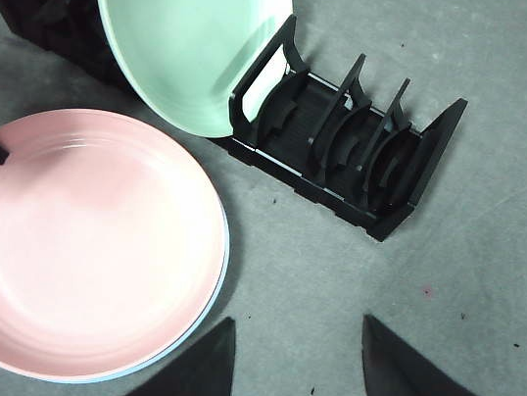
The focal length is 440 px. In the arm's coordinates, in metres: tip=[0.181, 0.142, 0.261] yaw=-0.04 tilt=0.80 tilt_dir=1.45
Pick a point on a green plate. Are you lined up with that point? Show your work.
Green plate: pixel (193, 50)
Where the gripper would land if lowered vertically: (268, 391)
Offset right in the image ≈ -0.077 m
Offset up in the image ≈ 0.262 m
Image right, in the arm's axes = (cos(yaw), sin(yaw)) = (cos(-0.04), sin(-0.04)) = (0.999, -0.040)
Image up, in the arm's axes = (-sin(yaw), cos(yaw)) = (0.040, 0.999)
Move = offset right * image right + offset up * image up = -0.077 * (0.999, -0.040) + 0.262 * (0.040, 0.999) = (-0.066, 0.265) m
Goal = tip + move = (0.181, 0.142) + (-0.066, 0.265) = (0.115, 0.407) m
Distance to move = sqrt((-0.066)^2 + 0.265^2) = 0.273 m
Lined up (within 0.02 m)? 0.273 >= 0.02, so no
